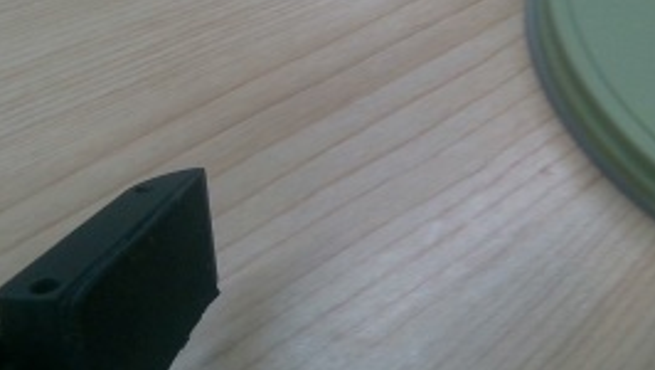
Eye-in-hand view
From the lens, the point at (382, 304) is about 11.7 cm away.
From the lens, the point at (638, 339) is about 10.9 cm away.
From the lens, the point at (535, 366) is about 10.8 cm away.
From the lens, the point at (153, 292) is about 7.6 cm away.
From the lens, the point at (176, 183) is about 8.3 cm away.
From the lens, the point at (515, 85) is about 14.3 cm away.
